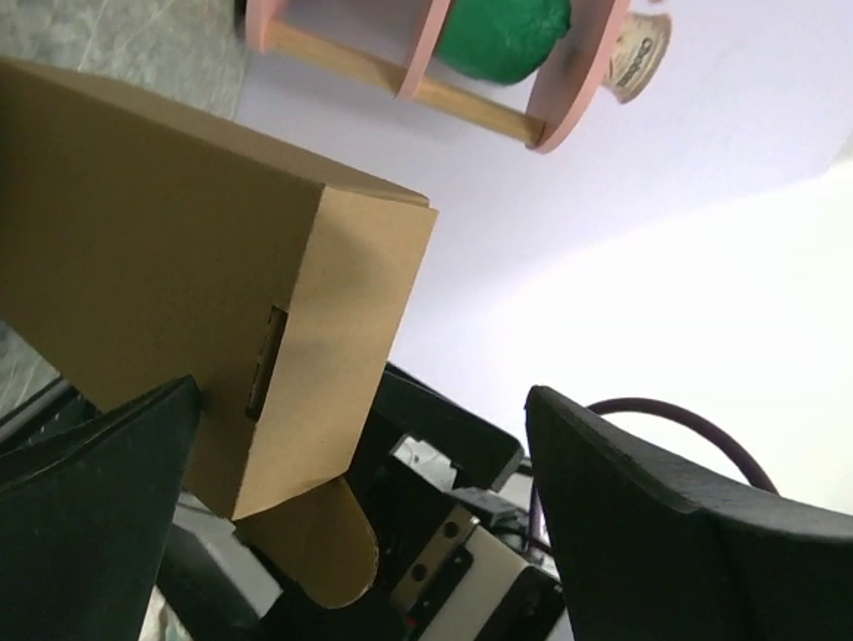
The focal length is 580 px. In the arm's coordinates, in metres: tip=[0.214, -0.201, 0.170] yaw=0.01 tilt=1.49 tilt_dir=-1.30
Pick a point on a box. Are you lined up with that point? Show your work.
Box: pixel (157, 242)
Spot straight below the gripper: (218, 357)
Offset right in the image ≈ 0.011 m (measured in the arm's xy plane; from this camera angle, the point appears left of the landing spot)
Offset up in the image ≈ -0.029 m (measured in the arm's xy plane; from this camera angle, the point appears above the landing spot)
Image right, in the arm's axes = (cos(yaw), sin(yaw)) = (cos(0.01), sin(0.01)) = (1.000, 0.010)
Image up, in the arm's axes = (-sin(yaw), cos(yaw)) = (-0.010, 1.000)
Move = offset right × image right + offset up × image up = 0.011 × (1.000, 0.010) + (-0.029) × (-0.010, 1.000) = (0.011, -0.029) m
Target = tip + move = (0.214, -0.201) + (0.011, -0.029) = (0.225, -0.230) m
Distance to move = √(0.011² + (-0.029)²) = 0.031 m
Lined up (within 0.02 m)? 0.031 ≥ 0.02, so no
